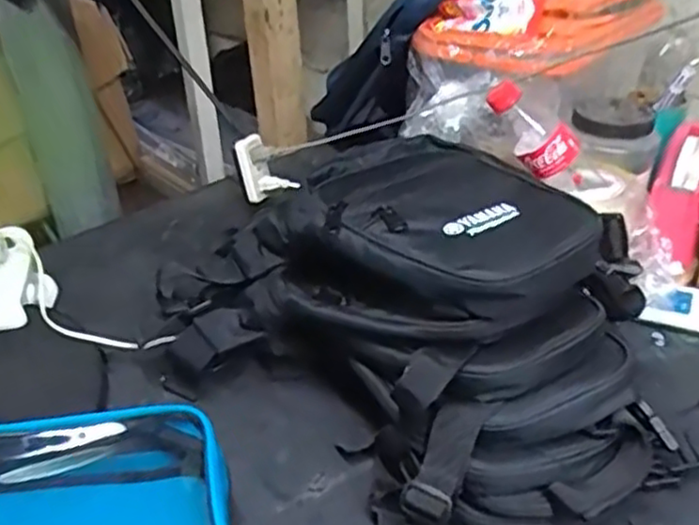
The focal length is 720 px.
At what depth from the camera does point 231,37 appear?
77.60 inches

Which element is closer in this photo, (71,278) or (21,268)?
(21,268)

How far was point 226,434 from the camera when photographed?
0.619 metres

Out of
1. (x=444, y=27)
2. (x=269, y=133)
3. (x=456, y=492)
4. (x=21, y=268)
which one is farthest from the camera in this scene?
(x=269, y=133)

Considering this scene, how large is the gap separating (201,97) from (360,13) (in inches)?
16.27

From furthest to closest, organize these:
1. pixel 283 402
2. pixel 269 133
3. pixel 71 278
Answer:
pixel 269 133, pixel 71 278, pixel 283 402

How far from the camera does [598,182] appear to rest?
2.536 ft

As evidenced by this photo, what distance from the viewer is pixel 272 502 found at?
1.808 ft

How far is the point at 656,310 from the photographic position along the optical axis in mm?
712

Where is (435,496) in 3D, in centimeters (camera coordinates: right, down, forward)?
(5.6, 15.2, 47.1)

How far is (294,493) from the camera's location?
55.9 centimetres

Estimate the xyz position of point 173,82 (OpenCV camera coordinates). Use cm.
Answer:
(-52.4, -53.4, 210.3)

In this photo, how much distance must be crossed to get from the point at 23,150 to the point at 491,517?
967 millimetres

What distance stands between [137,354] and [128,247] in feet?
0.888

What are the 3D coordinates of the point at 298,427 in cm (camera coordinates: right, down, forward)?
(-4.5, 14.4, 62.4)

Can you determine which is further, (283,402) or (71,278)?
(71,278)

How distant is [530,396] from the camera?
0.499 metres

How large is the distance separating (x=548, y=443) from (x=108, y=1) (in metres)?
1.433

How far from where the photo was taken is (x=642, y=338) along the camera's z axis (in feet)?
2.309

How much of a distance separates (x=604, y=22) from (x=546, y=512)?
58.1 centimetres

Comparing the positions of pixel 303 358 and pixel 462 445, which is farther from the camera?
pixel 303 358

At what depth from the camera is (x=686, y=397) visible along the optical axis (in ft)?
2.082

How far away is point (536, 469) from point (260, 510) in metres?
0.208
